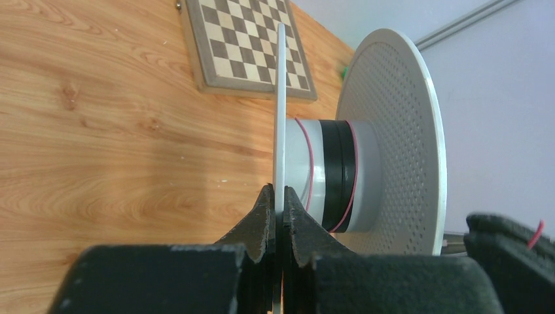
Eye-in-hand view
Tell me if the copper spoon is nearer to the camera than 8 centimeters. This photo doesn't show any copper spoon.
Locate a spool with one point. (391, 123)
